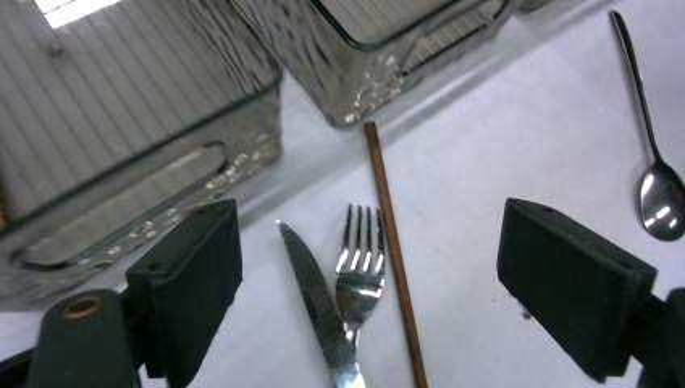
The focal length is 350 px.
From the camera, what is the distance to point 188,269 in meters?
0.070

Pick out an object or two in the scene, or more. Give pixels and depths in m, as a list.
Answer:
- knife (319, 298): 0.176 m

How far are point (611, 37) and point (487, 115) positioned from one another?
13.7 centimetres

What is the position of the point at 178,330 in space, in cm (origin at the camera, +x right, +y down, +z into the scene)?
(-3.1, 2.6, 6.6)

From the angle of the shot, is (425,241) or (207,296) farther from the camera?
(425,241)

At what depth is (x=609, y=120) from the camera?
248 mm

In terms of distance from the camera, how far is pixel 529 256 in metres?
0.087

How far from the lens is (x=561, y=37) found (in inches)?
10.42

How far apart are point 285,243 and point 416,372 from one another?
0.097 metres

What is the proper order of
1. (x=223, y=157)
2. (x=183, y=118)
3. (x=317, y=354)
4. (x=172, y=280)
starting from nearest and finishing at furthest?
(x=172, y=280)
(x=223, y=157)
(x=317, y=354)
(x=183, y=118)

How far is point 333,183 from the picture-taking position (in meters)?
0.207

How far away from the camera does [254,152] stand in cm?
17.4

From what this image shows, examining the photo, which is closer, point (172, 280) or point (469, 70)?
point (172, 280)

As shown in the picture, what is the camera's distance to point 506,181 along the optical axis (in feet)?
0.731

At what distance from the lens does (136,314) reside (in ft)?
0.212

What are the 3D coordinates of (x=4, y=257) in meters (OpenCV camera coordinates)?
(-0.112, 0.021, 0.115)

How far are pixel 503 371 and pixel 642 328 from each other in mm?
147

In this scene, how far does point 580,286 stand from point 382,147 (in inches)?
6.12
